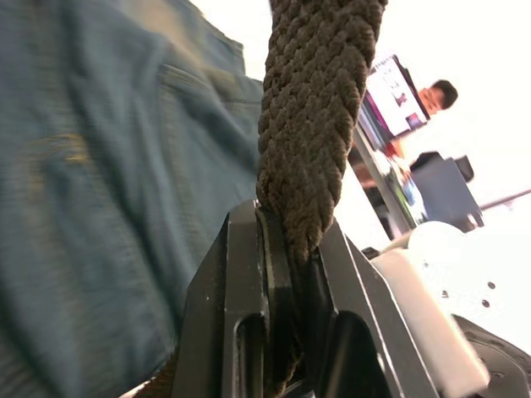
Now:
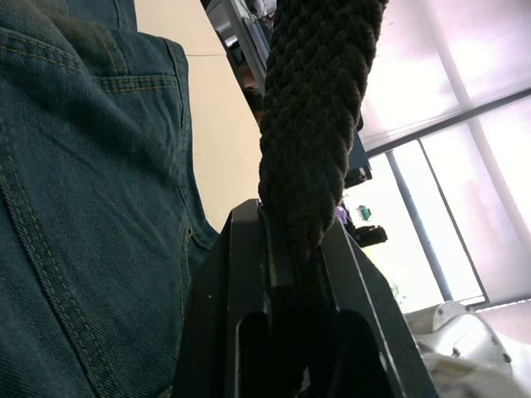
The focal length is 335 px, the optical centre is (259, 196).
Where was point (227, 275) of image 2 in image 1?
on the gripper
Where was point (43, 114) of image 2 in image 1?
[196, 124]
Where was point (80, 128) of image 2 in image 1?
[215, 135]
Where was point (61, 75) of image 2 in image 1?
[207, 102]
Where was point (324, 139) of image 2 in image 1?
on the gripper
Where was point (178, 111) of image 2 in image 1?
hidden
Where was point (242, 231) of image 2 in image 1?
on the gripper
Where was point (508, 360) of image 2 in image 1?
out of view
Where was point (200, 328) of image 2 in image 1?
on the gripper
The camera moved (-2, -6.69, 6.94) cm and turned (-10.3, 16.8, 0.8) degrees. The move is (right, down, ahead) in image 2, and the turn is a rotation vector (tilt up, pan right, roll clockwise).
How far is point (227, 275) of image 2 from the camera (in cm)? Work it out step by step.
Match in image 1: it moves with the camera, so can't triangulate
Estimated depth ≈ 6.1 cm
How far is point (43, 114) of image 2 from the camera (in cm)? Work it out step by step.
Match in image 1: (196, 124)
Lens distortion: small
Corrected for the turn = (196, 124) rotated by (10.3, -16.8, -0.8) degrees = (75, 47)
Parallax in y = 47 - 114 = -67 px
Pixels from centre = 47 - 196 = -149 px
Depth = (focal length × move down - pixels from centre × move ahead) / parallax = (335 × (-6.69) - (-149) × 6.94) / (-67) = (-2241.15 - (-1034.06)) / (-67) = -1207.09 / (-67) = 18.0 cm
